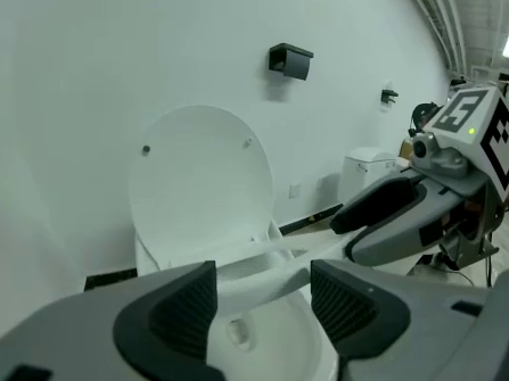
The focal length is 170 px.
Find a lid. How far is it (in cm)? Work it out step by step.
Location: (200, 177)
Endpoints: (129, 190), (273, 181)
Apparent size = √((273 − 129)² + (190 − 181)²) = 144 px
Actual size ≈ 36.7 cm
Distance from the camera = focal length × actual size ÷ apparent size = 170 × 36.7 ÷ 144 = 43.3 cm
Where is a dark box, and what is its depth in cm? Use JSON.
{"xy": [290, 61], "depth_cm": 62.2}
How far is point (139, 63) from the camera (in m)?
0.447
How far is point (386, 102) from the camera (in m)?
1.271
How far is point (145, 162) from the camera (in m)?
0.332
